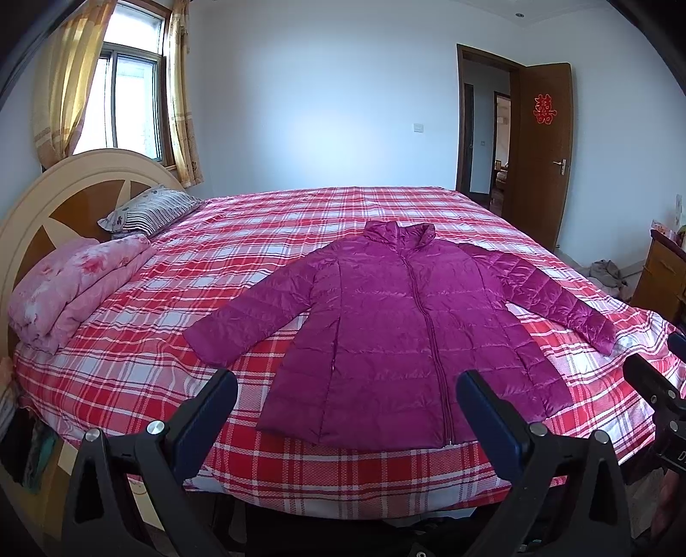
the plaid bedspread at (300, 240) distance from lens = 0.82 meters.
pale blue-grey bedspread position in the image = Pale blue-grey bedspread not found.
